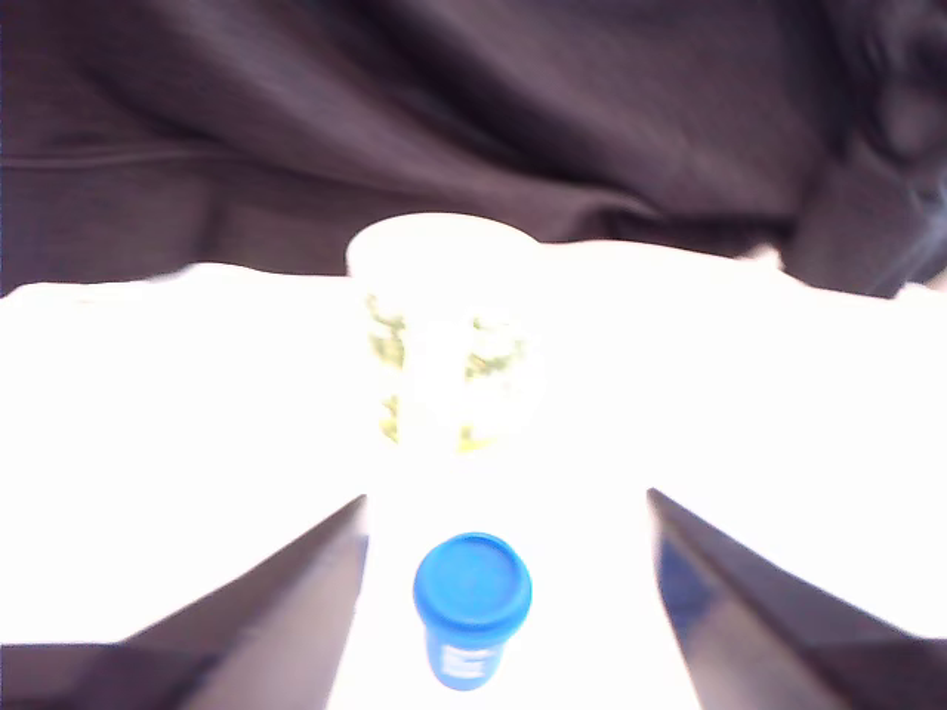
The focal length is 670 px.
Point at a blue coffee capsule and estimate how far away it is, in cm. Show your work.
Location: (471, 607)
Edges: (424, 622), (531, 596)
Span in pixels = √((531 − 424)² + (622 − 596)²) = 110 px
Physical span ≈ 2.7 cm
Depth = focal length × physical span ÷ span in pixels = 670 × 2.7 ÷ 110 = 16.4 cm
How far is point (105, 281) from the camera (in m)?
0.39
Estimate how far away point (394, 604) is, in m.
0.23
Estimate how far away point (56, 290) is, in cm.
38.3
